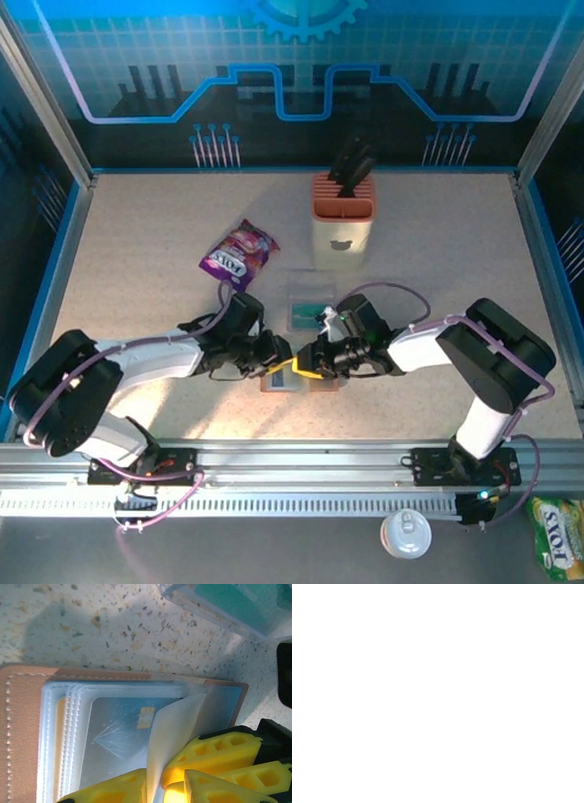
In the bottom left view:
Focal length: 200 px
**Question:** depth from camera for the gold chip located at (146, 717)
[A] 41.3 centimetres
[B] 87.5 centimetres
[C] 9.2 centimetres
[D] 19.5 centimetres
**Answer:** [C] 9.2 centimetres

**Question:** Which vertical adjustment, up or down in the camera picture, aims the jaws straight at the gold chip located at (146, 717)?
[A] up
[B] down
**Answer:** [A] up

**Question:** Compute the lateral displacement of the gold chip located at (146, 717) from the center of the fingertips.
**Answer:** 1.0 centimetres left

